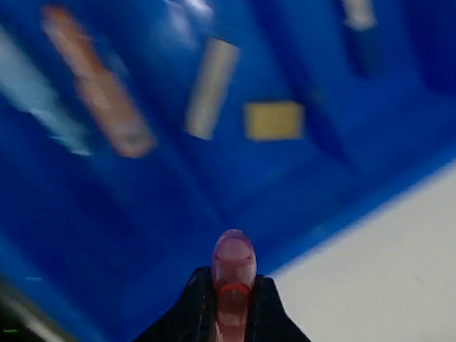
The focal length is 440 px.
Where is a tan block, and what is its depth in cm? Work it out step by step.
Pixel: (273, 120)
Edges: (274, 101), (274, 140)
Size in the image = 140 - 101 = 39 px
True size ~ 2.3 cm
Distance from the camera = focal length * true size / size in the image = 440 * 2.3 / 39 = 25.9 cm
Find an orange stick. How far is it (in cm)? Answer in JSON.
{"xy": [98, 78], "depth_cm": 23.0}
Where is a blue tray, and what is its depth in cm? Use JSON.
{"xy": [391, 173], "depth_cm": 23.4}
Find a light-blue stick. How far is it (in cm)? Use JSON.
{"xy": [8, 66], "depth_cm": 21.7}
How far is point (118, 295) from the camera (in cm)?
27.5
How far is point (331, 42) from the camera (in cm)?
26.5
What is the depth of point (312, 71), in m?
0.230
